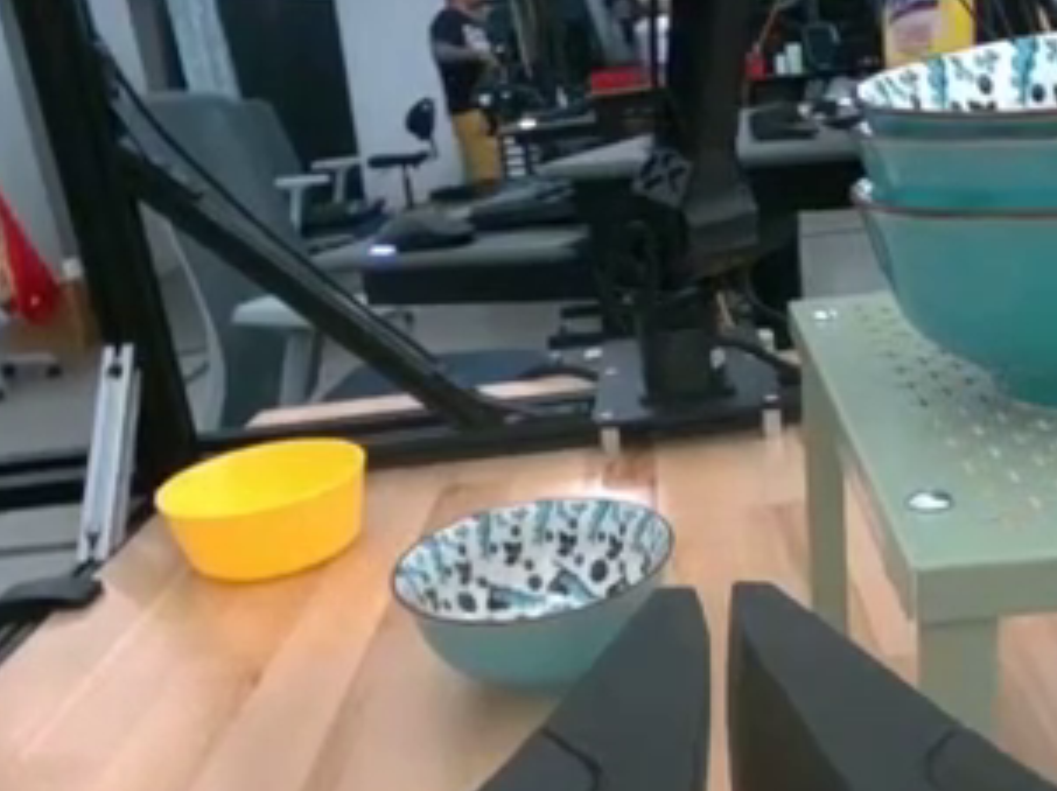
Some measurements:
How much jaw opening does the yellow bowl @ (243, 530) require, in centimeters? approximately 10.3cm
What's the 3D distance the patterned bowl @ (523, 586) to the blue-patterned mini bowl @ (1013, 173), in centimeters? approximately 33.4cm
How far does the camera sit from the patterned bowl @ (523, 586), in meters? approximately 0.522m
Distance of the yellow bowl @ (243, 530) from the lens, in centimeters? approximately 61.2cm
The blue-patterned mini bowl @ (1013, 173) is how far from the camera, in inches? approximately 9.3in
